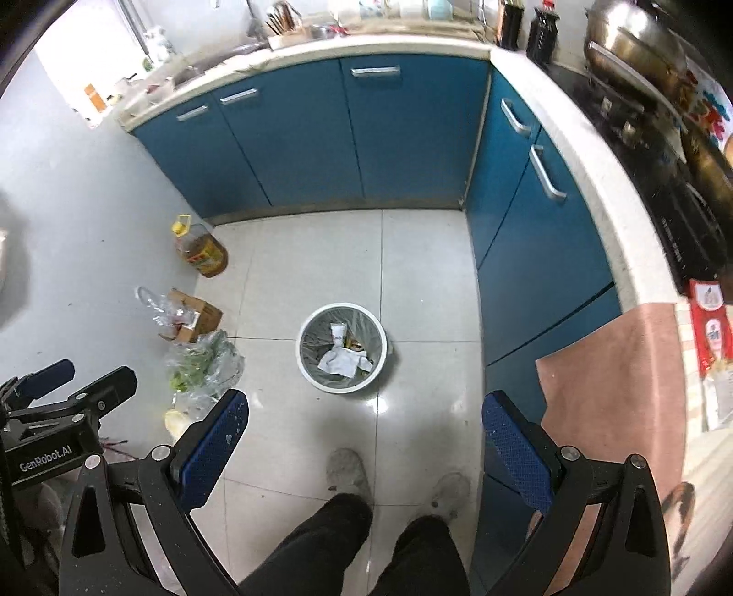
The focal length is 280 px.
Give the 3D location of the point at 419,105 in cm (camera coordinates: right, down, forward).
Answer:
(16.5, -60.6, 66.3)

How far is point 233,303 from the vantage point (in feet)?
3.732

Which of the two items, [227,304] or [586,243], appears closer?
[586,243]

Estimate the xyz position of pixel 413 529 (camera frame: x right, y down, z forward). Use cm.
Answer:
(14.3, 62.3, 61.8)

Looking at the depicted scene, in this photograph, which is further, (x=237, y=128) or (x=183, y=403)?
(x=183, y=403)

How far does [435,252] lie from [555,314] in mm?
741

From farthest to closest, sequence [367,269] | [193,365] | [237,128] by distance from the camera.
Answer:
[367,269] > [193,365] > [237,128]

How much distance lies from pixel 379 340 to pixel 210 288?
888 millimetres

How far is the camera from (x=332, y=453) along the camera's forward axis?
0.886 meters

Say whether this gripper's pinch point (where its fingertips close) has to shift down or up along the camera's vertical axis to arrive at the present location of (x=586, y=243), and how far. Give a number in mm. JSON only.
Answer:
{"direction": "up", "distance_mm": 130}

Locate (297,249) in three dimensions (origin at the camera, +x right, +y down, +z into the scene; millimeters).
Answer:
(-290, -264, 1188)

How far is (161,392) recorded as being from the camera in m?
0.910

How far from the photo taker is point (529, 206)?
1.574ft

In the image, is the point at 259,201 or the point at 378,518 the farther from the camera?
the point at 259,201

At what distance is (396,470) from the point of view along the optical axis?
2.768ft

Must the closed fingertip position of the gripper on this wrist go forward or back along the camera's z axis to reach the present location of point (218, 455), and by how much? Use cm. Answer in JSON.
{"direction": "back", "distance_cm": 4.9}

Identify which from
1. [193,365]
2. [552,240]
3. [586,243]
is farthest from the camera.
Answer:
[193,365]

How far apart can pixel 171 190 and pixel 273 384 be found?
0.956 metres

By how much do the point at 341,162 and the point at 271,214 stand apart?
491 millimetres

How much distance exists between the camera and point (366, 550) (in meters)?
0.739

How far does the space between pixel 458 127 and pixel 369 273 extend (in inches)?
25.33

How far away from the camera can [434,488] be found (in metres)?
0.804

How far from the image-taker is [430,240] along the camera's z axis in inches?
44.32

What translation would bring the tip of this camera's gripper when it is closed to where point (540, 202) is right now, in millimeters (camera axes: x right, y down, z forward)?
(331, -239, 298)

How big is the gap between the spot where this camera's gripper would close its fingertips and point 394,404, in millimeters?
851

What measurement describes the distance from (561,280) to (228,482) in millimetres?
1225

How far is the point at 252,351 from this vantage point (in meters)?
1.050
